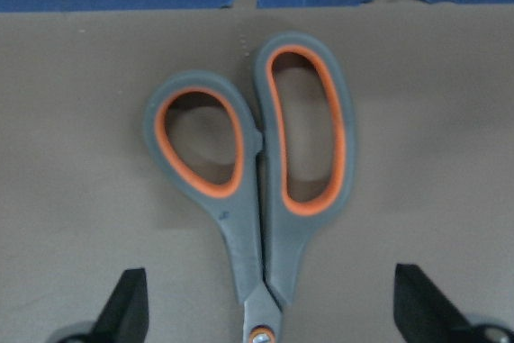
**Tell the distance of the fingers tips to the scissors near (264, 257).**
0.3 inches.

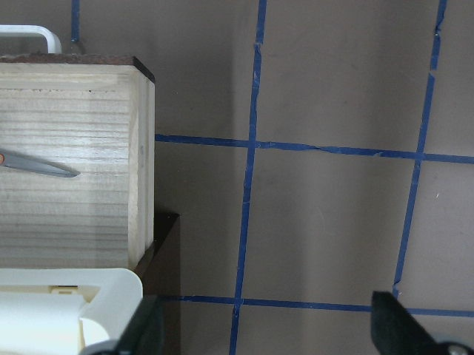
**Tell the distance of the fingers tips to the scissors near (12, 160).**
13.0 inches.

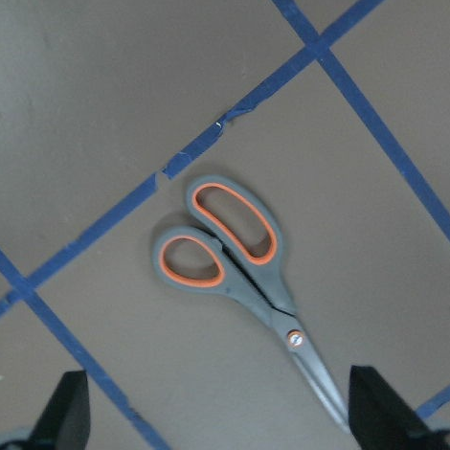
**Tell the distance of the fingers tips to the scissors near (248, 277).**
5.1 inches.

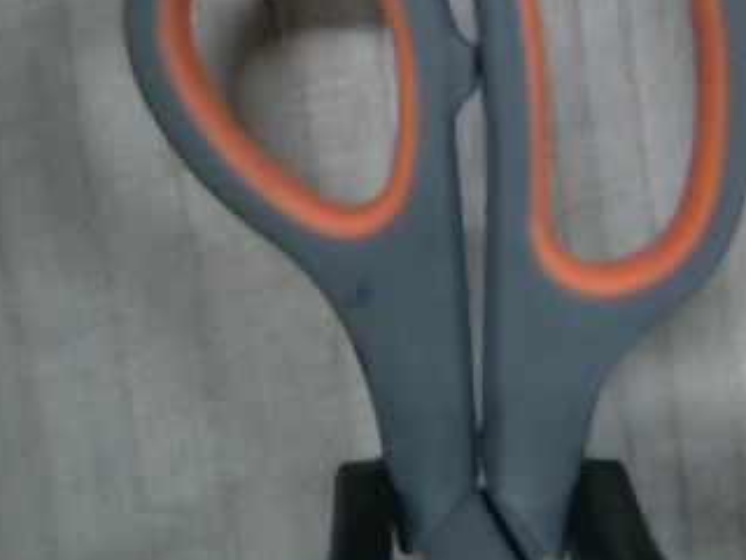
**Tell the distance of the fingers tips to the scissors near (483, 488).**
0.8 inches.

